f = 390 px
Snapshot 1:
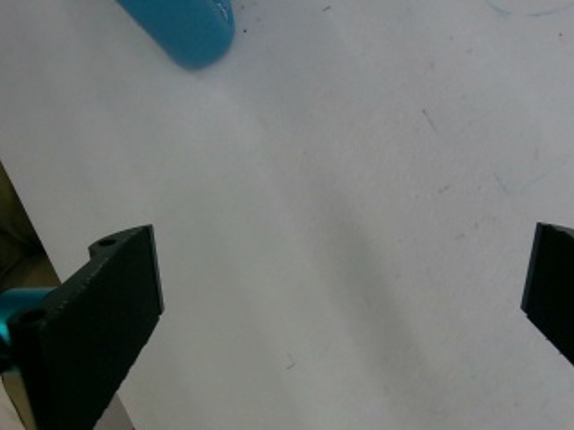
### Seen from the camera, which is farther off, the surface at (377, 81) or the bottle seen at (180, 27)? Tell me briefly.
The surface at (377, 81) is the more distant one.

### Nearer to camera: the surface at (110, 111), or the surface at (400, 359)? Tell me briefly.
It's the surface at (400, 359).

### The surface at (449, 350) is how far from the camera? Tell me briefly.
Roughly 20.8 centimetres from the viewpoint.

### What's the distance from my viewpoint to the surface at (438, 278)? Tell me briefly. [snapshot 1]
Looks like 21.1 centimetres.

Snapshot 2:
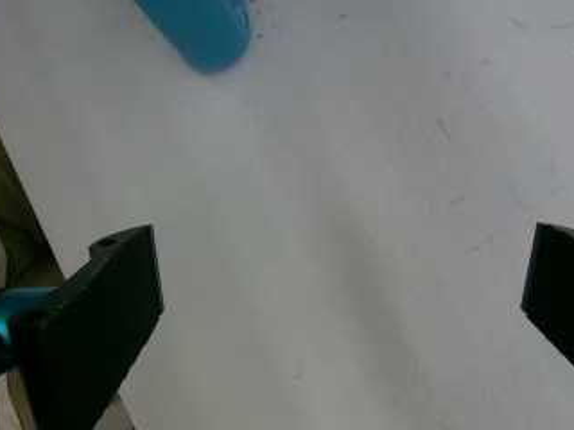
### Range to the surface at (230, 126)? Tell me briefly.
It's 23.3 centimetres away.

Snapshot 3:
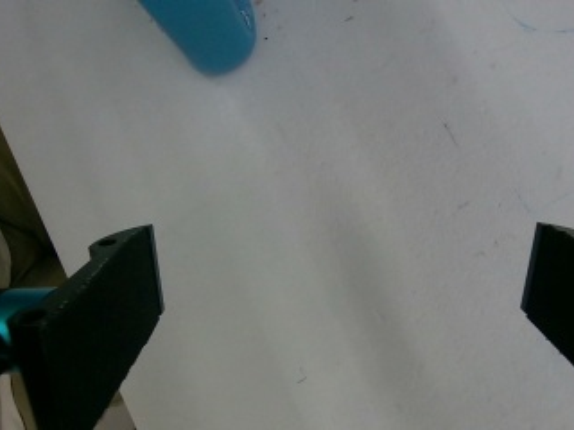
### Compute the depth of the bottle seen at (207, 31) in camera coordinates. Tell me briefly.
Approximately 18.8 centimetres.

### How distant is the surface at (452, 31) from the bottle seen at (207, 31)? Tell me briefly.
It's about 13.7 centimetres.

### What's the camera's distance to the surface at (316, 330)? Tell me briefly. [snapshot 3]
Estimated at 21.6 centimetres.

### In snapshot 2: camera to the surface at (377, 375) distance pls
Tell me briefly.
It's about 21.0 centimetres away.

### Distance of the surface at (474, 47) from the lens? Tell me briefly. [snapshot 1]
Approximately 21.6 centimetres.

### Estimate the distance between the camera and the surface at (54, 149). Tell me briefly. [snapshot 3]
I'd say 25.1 centimetres.

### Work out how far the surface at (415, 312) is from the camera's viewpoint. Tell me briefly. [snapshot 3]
Depth: 20.9 centimetres.

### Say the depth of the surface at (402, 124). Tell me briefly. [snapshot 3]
21.7 centimetres or so.

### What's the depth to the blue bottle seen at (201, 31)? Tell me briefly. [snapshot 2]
19.1 centimetres from the camera.

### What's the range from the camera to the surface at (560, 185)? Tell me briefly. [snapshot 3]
The depth is 20.2 centimetres.

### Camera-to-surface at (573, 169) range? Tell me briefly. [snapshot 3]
The surface at (573, 169) sits about 20.2 centimetres away.

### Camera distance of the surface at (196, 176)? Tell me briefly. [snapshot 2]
Depth: 23.4 centimetres.

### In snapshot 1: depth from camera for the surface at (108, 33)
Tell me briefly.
The camera is 25.1 centimetres from the surface at (108, 33).

